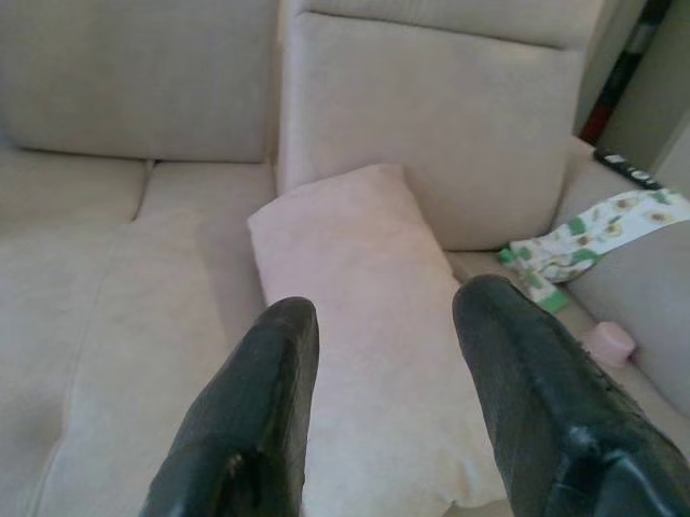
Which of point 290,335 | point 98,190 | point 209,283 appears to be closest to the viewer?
point 290,335

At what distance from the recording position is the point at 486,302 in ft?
0.29

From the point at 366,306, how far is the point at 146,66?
0.72 m

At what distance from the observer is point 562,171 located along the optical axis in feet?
2.98

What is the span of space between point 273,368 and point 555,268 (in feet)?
3.03

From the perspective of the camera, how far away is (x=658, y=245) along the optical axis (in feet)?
2.69

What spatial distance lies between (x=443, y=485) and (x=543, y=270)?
587mm

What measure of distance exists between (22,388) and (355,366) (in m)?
0.39

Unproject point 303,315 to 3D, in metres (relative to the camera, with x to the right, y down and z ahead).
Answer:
(-0.008, 0.010, 0.087)

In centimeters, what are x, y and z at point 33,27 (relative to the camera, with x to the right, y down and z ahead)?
(-58.9, -45.0, 80.6)

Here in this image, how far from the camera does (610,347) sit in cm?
75.9

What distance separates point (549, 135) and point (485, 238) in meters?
0.25

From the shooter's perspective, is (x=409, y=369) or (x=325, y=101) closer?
(x=409, y=369)

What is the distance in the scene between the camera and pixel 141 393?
0.53m

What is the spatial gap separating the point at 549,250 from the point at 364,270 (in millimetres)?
513

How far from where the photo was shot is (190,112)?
0.93m

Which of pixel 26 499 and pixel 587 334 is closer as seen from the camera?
pixel 26 499

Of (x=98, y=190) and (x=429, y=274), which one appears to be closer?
(x=429, y=274)

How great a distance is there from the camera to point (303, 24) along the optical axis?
69.1cm

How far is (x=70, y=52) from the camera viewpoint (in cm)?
83.2

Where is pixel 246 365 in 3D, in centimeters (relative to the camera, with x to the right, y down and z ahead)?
(-1.5, 1.6, 6.8)

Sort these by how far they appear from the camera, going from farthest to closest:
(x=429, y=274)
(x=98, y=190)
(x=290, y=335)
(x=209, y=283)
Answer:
(x=98, y=190) → (x=209, y=283) → (x=429, y=274) → (x=290, y=335)

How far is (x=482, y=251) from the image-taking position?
923 mm
